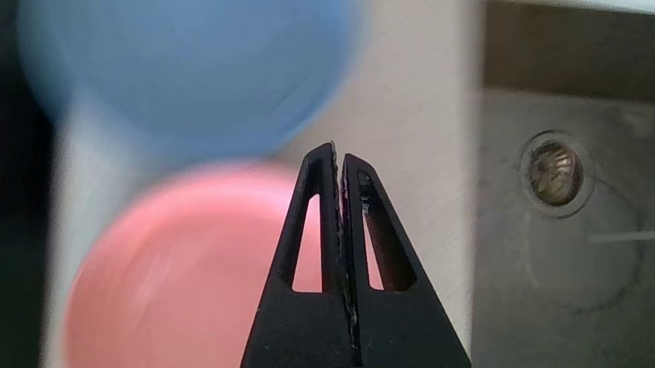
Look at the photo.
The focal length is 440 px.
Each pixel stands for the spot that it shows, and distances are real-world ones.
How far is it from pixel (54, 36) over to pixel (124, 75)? About 5 centimetres.
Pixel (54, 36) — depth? About 28 centimetres.
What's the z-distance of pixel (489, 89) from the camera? About 56 centimetres.
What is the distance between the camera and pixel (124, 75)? About 29 centimetres.
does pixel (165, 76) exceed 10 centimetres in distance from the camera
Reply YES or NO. YES.
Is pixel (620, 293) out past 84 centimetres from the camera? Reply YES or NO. NO.
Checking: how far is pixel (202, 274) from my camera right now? About 30 centimetres.
